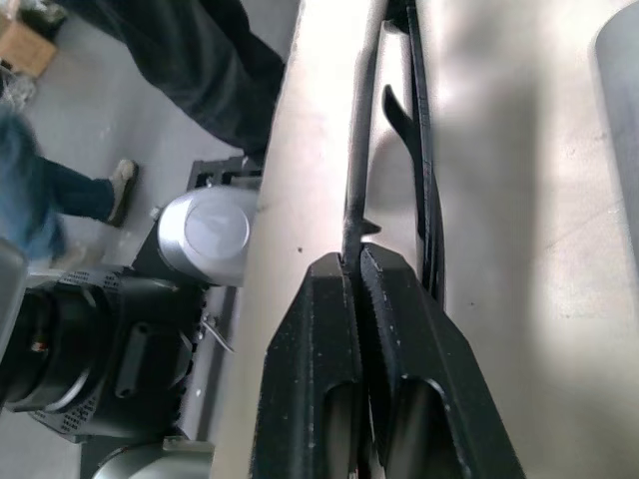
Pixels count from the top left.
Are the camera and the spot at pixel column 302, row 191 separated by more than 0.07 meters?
Yes.
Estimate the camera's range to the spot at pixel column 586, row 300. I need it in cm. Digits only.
10.5
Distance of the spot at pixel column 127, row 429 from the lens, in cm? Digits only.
27.0
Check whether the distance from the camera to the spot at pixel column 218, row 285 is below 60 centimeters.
Yes.
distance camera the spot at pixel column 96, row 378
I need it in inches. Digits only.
10.3
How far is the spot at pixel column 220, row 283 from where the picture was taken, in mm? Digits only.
322
